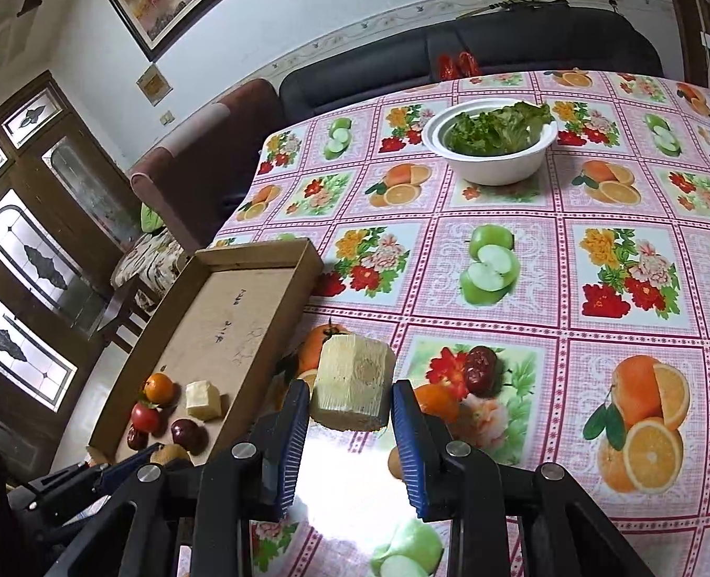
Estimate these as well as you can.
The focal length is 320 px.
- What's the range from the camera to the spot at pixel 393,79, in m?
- The z-distance from the camera to the spot at pixel 393,79 is 1.21 m.
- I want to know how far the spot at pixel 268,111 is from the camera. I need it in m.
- The z-distance from the camera to the spot at pixel 268,111 is 1.59 m.
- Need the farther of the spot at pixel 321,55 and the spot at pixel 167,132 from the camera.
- Seen from the camera, of the spot at pixel 321,55 and the spot at pixel 167,132 the further one is the spot at pixel 167,132.
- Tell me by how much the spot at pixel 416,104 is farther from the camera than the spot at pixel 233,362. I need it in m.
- The distance from the camera to the spot at pixel 416,104 exceeds that to the spot at pixel 233,362 by 0.14 m.
